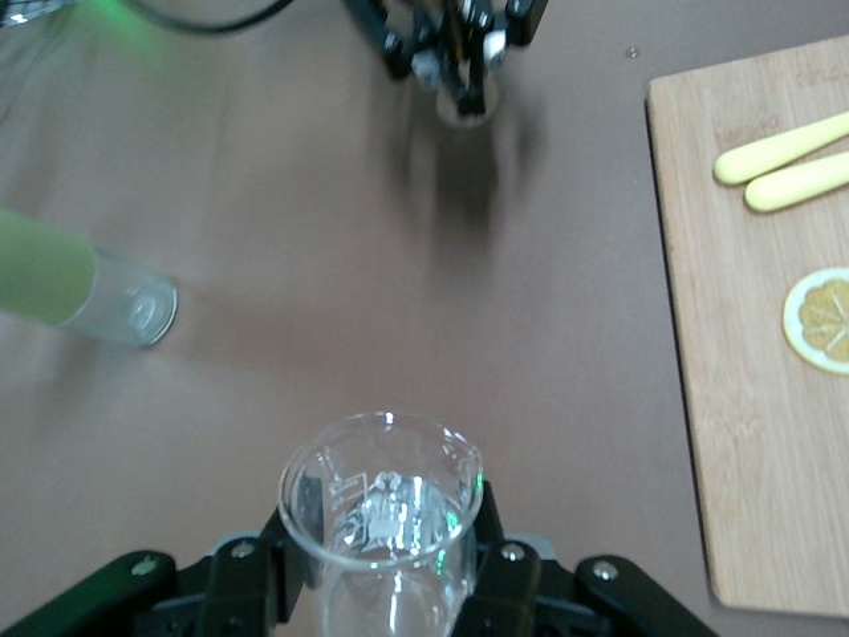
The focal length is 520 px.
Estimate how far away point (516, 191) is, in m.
0.384
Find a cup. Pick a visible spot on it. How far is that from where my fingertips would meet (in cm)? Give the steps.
Where the fingertips would meet: pixel (393, 507), depth ≈ 16.4 cm
Cup: pixel (381, 494), depth ≈ 16.7 cm
Ahead = object depth - fingertip depth = 16.7 - 16.4 = 0.3 cm
Right of the fingertips ≈ -0.4 cm
Down from the fingertips ≈ -0.3 cm
Straight-line distance = √(ahead² + right² + down²) = √(0.3² + (-0.4)² + (-0.3)²) = 0.6 cm
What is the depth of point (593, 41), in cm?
39.5
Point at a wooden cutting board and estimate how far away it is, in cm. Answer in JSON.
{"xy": [767, 417], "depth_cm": 28.1}
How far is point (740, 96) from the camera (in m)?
0.330
